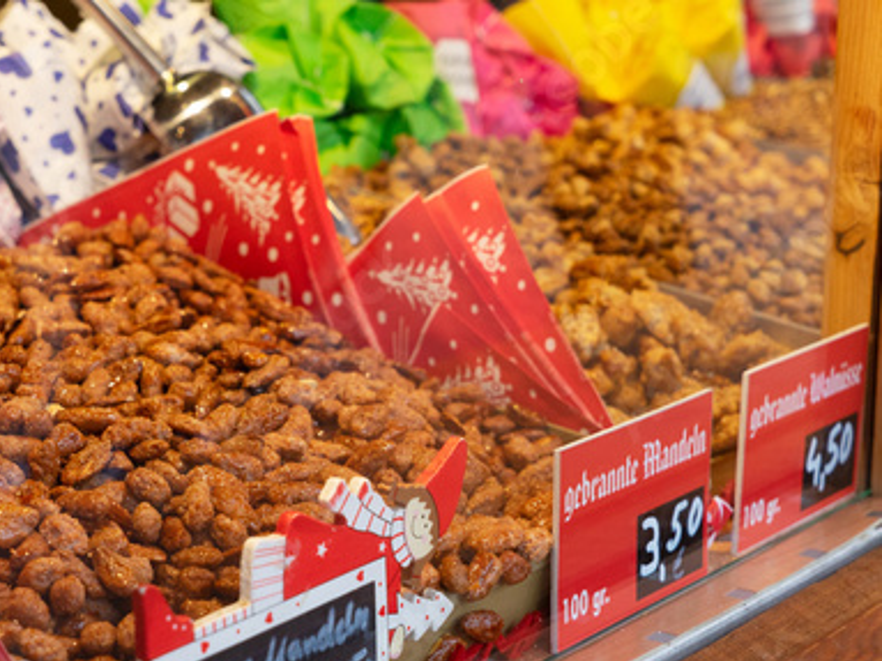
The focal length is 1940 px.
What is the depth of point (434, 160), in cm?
171.9
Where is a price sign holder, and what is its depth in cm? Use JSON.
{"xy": [629, 519], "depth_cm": 122.4}
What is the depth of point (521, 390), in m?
1.367
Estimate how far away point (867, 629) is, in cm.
126.0
